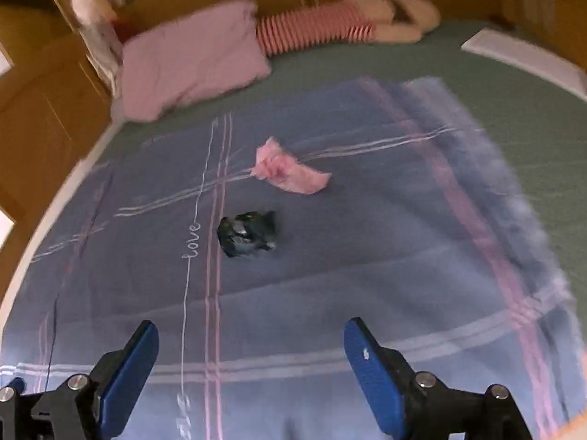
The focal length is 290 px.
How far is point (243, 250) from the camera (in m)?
0.327
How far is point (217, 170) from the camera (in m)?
0.491
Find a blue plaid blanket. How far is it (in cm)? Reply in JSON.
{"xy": [351, 272], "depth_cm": 29.0}
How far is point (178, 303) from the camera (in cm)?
34.4
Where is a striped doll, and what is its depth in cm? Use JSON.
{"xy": [351, 19], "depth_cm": 69.4}
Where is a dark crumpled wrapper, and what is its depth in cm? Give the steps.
Position in the image: (247, 233)
Opposite edges: (218, 239), (277, 227)
Span in pixels = sqrt((277 - 218)^2 + (239 - 227)^2) = 60 px
Physical span ≈ 6.9 cm
Depth = focal length * physical span / span in pixels = 290 * 6.9 / 60 = 33.4 cm
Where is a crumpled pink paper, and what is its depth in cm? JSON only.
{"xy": [289, 171], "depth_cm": 36.8}
